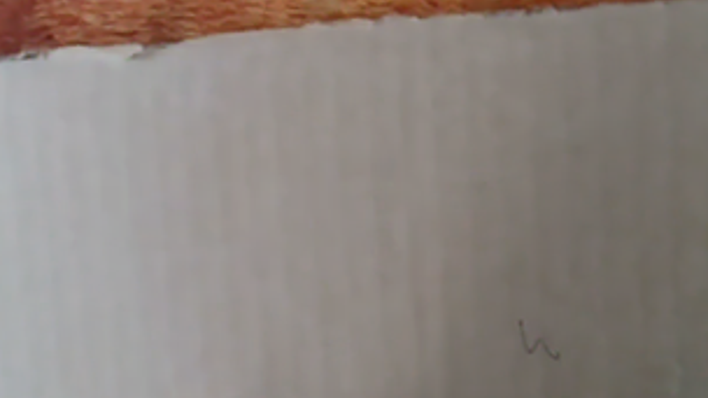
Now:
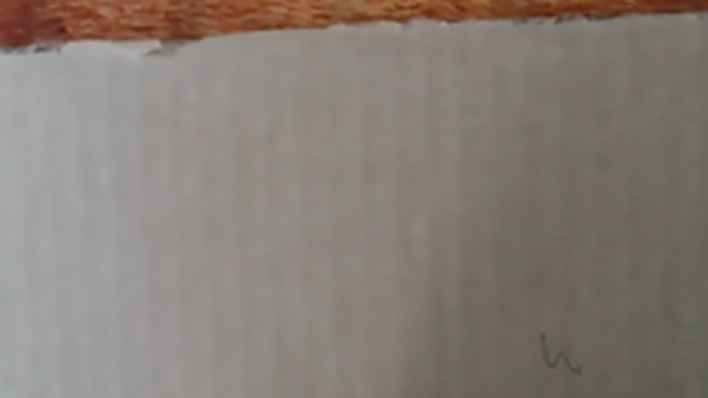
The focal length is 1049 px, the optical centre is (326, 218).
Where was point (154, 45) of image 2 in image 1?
[136, 49]
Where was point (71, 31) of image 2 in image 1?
[58, 38]
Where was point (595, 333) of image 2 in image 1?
[574, 321]
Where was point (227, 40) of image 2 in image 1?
[206, 42]
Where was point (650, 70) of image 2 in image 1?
[621, 59]
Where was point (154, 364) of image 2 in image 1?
[147, 358]
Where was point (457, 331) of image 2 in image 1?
[439, 321]
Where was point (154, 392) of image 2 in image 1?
[148, 385]
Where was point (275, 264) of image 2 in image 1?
[260, 259]
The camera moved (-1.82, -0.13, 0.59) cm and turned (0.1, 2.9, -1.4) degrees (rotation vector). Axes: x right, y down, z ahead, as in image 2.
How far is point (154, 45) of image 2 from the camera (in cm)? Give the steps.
In image 1: (136, 49)
Lens distortion: small
With the camera's turn undone = (136, 49) rotated by (-0.1, -2.9, 1.4) degrees = (85, 44)
Shift in x = 85 - 154 = -69 px
Pixels from centre = 85 - 326 = -241 px
Depth = (focal length * move right - pixels from centre * move ahead) / shift = (1049 * (-1.82) - (-241) * 0.59) / (-69) = (-1909.18 - (-142.19)) / (-69) = -1766.99 / (-69) = 25.6 cm
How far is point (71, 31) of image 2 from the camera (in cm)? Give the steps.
In image 1: (58, 38)
Lens distortion: small
With the camera's turn undone = (58, 38) rotated by (-0.1, -2.9, 1.4) degrees = (5, 30)
Shift in x = 5 - 71 = -66 px
Pixels from centre = 5 - 326 = -321 px
Depth = (focal length * move right - pixels from centre * move ahead) / shift = (1049 * (-1.82) - (-321) * 0.59) / (-66) = (-1909.18 - (-189.39)) / (-66) = -1719.79 / (-66) = 26.1 cm
